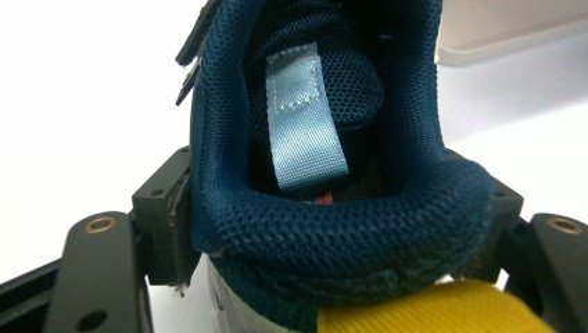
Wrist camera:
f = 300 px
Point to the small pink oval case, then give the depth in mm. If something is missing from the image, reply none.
none
